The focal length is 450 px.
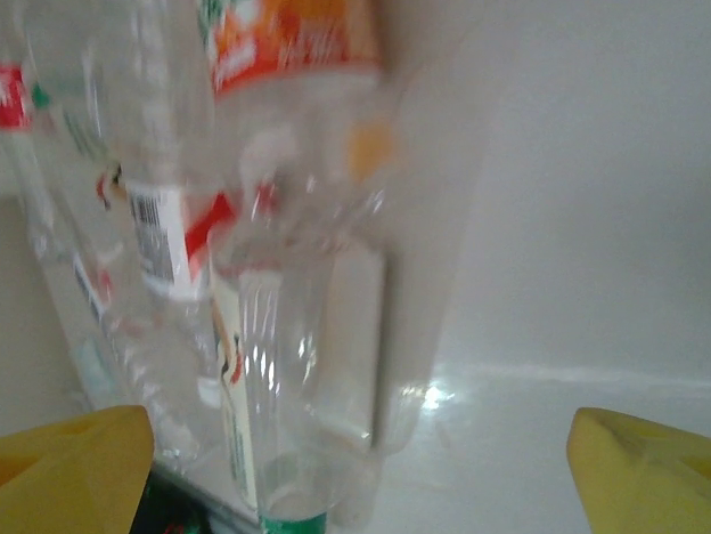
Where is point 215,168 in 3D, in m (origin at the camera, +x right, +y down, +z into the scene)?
(-0.056, -0.039, 0.178)

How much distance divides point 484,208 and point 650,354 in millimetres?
65

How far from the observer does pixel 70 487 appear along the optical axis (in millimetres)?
69

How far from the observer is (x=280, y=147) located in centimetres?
20.7

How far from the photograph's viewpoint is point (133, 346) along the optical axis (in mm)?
272

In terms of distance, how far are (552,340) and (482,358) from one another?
2.9cm

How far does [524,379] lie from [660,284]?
0.055 metres

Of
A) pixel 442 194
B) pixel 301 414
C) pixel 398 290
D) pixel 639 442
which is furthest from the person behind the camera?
pixel 301 414

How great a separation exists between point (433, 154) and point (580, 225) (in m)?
0.055

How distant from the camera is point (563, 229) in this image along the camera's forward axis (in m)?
0.135

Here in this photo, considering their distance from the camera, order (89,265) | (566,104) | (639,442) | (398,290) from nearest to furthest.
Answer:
(639,442) < (566,104) < (398,290) < (89,265)

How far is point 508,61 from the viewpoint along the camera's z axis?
133 mm

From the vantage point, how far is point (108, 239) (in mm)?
255

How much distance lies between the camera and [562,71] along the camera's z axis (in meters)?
0.124

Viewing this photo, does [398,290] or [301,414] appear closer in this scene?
[398,290]

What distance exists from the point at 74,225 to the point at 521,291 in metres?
0.271

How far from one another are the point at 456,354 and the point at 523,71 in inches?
4.01

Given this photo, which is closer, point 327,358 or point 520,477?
point 520,477

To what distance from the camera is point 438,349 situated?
18.0 cm

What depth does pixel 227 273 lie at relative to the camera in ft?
0.534

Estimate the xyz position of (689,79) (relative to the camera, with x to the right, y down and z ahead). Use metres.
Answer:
(0.079, -0.045, 0.106)

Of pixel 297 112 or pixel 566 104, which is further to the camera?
pixel 297 112

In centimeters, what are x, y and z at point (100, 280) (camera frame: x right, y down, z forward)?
(-15.4, 0.8, 26.9)
